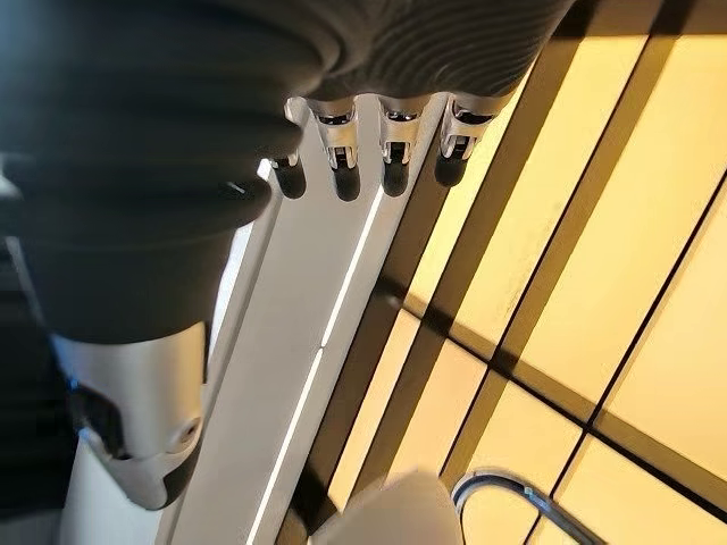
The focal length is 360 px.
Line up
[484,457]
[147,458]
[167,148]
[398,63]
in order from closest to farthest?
[167,148], [398,63], [147,458], [484,457]

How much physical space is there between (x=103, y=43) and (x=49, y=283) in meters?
0.044

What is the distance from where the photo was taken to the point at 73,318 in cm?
7.1

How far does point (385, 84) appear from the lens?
3.45 inches

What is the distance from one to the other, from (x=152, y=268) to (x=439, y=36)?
7.6cm

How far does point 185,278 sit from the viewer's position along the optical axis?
75 mm

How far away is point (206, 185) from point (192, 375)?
0.171 feet

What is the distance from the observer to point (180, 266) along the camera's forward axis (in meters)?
0.072

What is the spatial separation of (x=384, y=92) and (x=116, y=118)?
0.208ft

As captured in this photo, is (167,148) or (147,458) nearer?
(167,148)

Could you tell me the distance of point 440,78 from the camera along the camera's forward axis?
88mm

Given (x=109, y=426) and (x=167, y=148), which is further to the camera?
(x=109, y=426)

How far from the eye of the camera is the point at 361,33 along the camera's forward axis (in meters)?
0.071

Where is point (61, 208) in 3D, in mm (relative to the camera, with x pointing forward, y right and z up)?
(59, -47, 13)

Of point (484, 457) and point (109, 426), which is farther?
point (484, 457)

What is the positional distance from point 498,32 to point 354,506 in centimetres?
19.8

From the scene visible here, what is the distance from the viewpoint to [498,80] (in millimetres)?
92

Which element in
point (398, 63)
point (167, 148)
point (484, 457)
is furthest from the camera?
point (484, 457)

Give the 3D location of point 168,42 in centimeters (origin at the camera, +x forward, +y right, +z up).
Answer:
(5.0, -2.5, 3.4)

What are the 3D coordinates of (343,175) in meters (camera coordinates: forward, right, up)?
(0.190, -0.001, 0.061)

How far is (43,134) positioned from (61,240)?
18mm

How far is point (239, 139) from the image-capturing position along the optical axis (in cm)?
6.5

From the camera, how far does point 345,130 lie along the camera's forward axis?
0.168m
